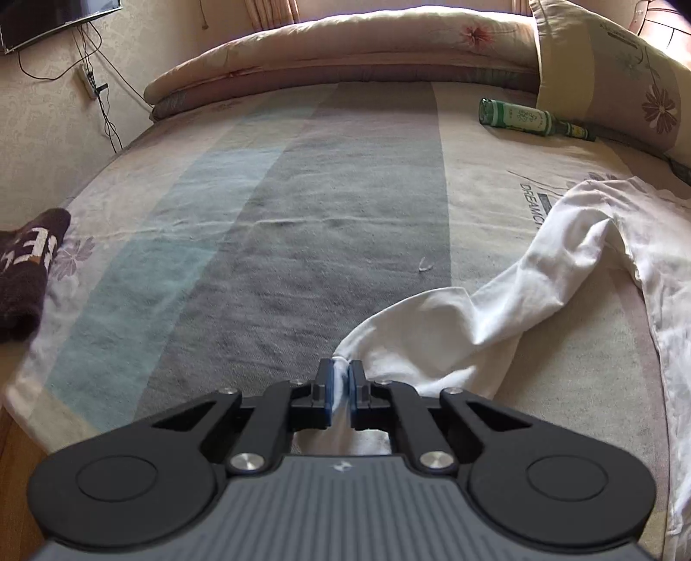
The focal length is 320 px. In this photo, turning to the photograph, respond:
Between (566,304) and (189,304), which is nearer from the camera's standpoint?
(566,304)

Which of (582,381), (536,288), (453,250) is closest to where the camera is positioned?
(582,381)

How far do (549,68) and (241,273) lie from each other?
660 mm

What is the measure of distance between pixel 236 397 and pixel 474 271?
0.751 feet

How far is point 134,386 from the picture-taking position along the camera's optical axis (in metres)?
0.231

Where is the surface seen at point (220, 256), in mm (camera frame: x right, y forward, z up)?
(-128, 321, 36)

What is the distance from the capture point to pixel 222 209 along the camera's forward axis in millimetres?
379

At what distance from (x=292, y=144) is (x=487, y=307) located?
40.9 cm

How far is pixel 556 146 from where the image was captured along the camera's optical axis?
1.338ft

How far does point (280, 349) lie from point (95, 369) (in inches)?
8.11

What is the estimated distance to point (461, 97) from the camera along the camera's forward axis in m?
0.568

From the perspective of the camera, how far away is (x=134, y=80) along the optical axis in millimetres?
1211

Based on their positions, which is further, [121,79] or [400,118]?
[121,79]

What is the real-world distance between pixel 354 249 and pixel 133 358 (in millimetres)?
234

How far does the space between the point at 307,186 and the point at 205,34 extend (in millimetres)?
2375

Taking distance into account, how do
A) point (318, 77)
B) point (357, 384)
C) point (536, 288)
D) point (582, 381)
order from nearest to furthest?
point (357, 384)
point (582, 381)
point (536, 288)
point (318, 77)

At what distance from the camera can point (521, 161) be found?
0.377m

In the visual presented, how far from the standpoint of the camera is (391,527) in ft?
0.142

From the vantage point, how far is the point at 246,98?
2.532 feet

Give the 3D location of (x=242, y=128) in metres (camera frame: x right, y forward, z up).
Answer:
(-0.205, 0.581, 0.334)

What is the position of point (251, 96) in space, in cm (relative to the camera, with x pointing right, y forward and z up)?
(-26.3, 78.1, 56.5)

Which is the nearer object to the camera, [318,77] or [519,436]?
[519,436]

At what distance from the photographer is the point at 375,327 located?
6.75 inches
